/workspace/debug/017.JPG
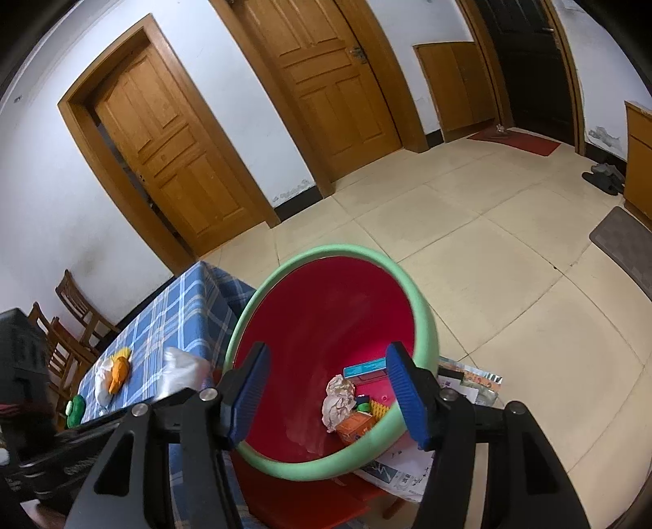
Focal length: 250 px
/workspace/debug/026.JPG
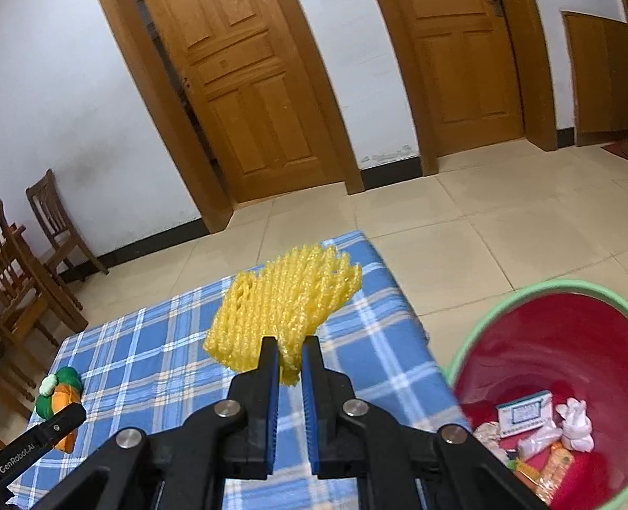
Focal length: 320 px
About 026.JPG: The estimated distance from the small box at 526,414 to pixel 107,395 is 0.58m.
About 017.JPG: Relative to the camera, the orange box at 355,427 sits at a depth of 0.32m.
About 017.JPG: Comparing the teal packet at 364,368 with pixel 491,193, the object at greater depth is pixel 491,193.
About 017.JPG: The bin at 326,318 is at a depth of 0.36m.
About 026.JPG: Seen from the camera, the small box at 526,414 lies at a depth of 0.36m.
